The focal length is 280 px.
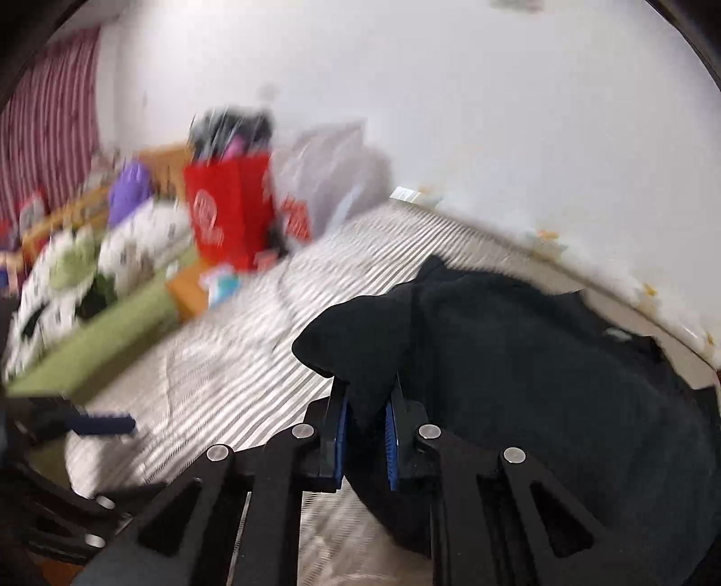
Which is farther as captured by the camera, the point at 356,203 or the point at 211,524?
the point at 356,203

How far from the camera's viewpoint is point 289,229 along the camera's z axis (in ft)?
1.919

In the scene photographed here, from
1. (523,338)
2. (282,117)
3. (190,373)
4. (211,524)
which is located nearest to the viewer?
(211,524)

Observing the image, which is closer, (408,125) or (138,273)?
(408,125)

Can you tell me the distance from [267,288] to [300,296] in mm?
43

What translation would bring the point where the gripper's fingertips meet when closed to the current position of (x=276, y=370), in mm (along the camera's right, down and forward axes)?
(-74, 16, 91)

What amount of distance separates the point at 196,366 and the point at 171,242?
84.7 cm

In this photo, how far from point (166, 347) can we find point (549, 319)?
40.8 centimetres

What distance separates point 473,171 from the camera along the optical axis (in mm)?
450

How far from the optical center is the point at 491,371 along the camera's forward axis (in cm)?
21.3

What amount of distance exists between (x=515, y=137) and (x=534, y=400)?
0.437 m

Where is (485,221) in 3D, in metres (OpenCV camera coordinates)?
(0.214, -0.152, 0.443)

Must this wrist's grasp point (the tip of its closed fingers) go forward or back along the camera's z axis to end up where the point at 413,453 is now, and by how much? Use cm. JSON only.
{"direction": "back", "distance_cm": 5.6}

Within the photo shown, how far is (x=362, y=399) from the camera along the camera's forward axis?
0.103m

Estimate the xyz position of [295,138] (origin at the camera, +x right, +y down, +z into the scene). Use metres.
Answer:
(-0.128, -0.318, 0.445)

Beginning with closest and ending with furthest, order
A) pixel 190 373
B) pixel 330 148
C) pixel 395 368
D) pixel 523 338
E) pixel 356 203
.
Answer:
pixel 395 368, pixel 190 373, pixel 523 338, pixel 330 148, pixel 356 203

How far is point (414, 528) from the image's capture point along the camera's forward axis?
0.122 meters

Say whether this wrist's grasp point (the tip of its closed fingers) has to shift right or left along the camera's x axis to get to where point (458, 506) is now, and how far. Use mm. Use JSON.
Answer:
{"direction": "right", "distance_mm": 21}

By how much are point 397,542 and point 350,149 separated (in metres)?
0.572

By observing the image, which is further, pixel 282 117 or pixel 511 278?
pixel 282 117

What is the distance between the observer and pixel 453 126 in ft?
1.392

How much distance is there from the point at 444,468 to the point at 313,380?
16.7 centimetres

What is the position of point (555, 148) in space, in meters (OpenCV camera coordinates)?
(0.330, -0.273, 0.340)

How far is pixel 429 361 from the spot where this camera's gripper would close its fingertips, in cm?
10.2

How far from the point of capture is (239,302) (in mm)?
282

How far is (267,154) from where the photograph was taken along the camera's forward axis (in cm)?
51.5

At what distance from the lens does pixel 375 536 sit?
0.127 metres
